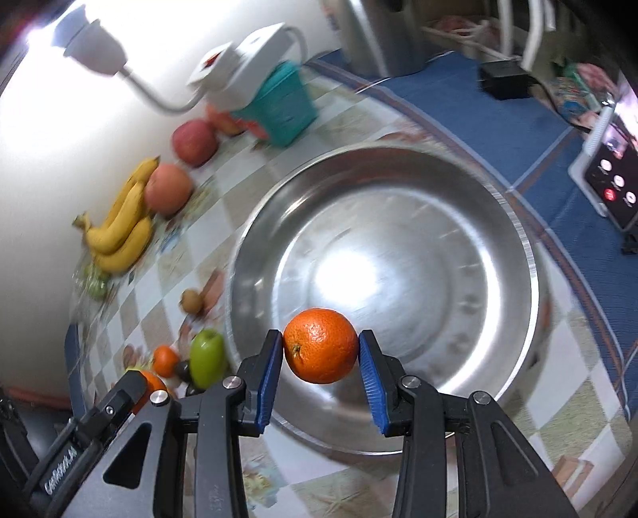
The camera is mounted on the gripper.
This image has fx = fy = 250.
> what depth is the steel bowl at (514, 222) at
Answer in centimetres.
12.4 centimetres
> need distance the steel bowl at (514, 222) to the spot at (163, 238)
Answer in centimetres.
40.0 centimetres
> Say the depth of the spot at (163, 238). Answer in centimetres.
30.2 centimetres
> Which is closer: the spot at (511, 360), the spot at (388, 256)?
the spot at (511, 360)
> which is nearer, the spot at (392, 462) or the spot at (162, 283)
the spot at (392, 462)
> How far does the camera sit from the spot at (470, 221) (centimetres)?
16.0 centimetres
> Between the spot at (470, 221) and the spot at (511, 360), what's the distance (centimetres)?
10.7 centimetres
